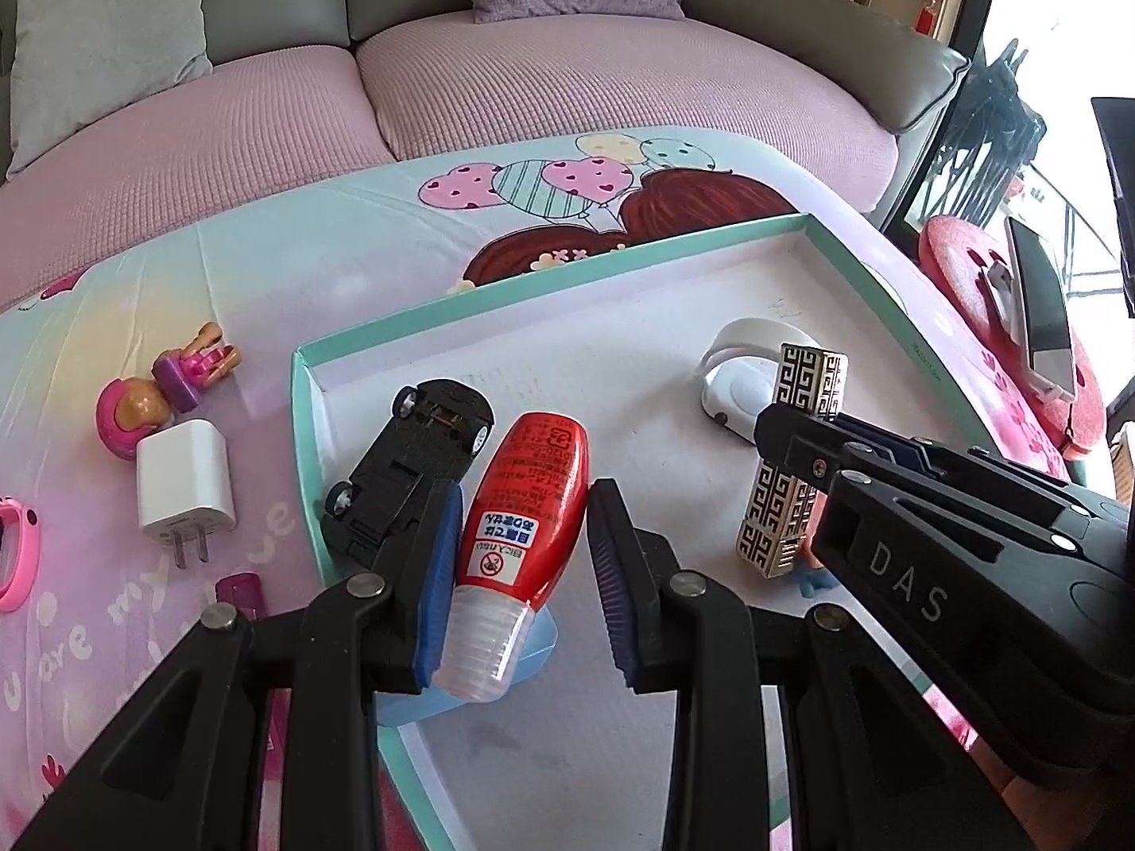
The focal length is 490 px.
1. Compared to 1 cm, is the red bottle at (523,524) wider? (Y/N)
Y
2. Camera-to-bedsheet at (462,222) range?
27.8 cm
